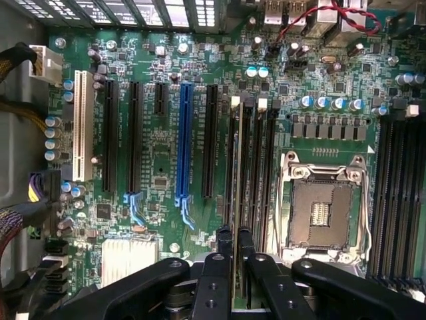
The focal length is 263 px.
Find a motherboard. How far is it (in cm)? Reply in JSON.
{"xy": [159, 167], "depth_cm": 21.9}
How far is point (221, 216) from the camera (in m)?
0.220
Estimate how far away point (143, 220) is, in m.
0.222
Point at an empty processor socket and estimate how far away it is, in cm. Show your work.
Pixel: (321, 211)
Edge pixels: (318, 248), (323, 181)
Size in pixels = √((323 − 318)² + (248 − 181)²) = 67 px
Physical size ≈ 5.7 cm
Distance = focal length × physical size ÷ size in pixels = 263 × 5.7 ÷ 67 = 22.4 cm
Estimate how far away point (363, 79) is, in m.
0.212
